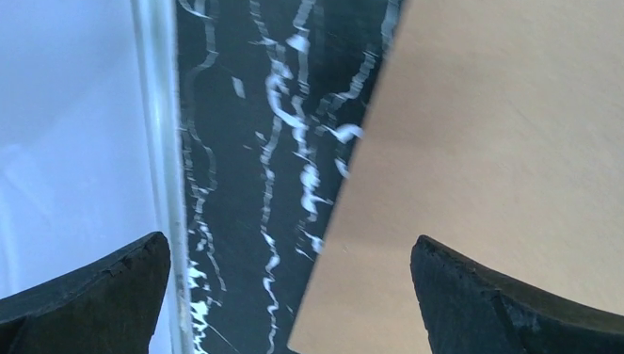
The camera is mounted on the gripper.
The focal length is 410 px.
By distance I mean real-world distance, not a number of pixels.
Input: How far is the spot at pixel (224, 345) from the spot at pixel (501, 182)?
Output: approx. 22.8 centimetres
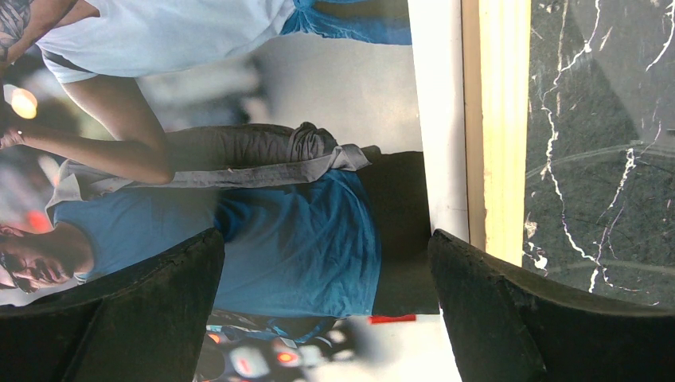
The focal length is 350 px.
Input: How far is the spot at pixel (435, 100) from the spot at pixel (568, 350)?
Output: approx. 8.7 centimetres
